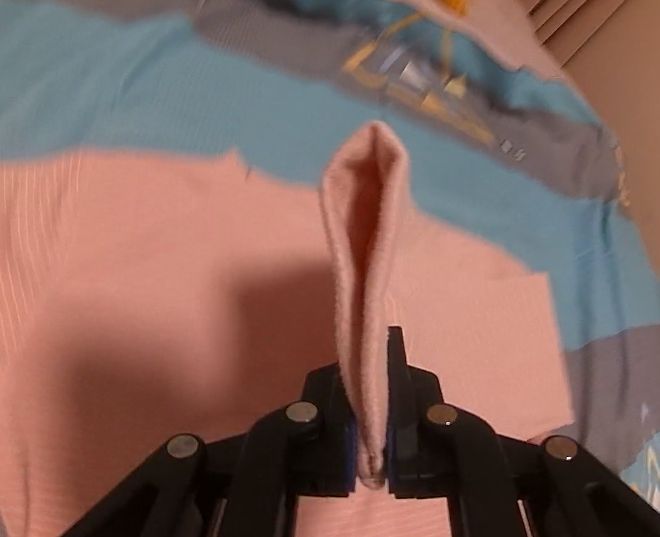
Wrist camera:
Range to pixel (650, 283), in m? 0.543 metres
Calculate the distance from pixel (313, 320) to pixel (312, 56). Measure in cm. 29.4 centimetres
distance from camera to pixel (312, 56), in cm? 37.1 centimetres
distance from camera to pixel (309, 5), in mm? 387 millimetres
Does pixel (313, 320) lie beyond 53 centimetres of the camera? no
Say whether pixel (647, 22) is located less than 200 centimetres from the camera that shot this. yes
